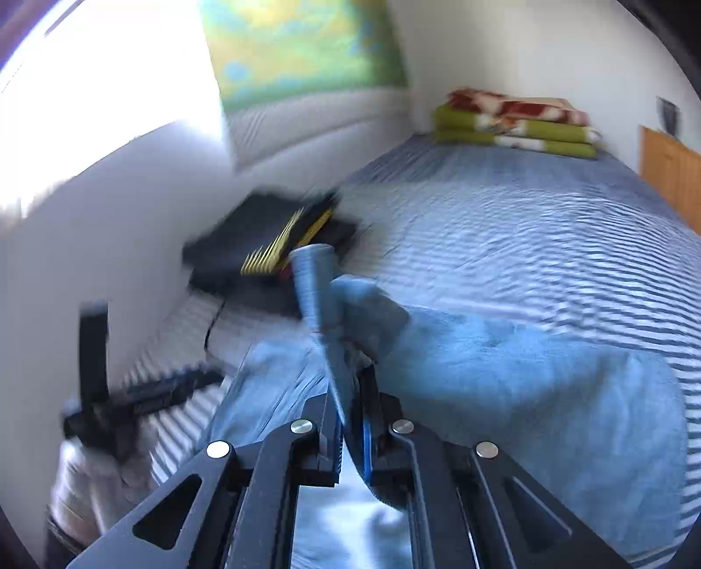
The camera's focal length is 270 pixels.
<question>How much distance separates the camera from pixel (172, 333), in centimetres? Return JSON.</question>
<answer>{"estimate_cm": 45.0}</answer>
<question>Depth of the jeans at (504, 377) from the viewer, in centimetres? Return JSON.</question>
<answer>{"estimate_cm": 23.7}</answer>
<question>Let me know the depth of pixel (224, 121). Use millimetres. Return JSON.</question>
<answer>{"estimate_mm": 476}</answer>
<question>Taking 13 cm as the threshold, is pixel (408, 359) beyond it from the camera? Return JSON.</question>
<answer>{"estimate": true}</answer>
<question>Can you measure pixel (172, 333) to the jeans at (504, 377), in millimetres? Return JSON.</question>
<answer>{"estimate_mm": 552}</answer>
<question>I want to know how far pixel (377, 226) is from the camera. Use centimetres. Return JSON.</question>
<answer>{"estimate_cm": 54.4}</answer>
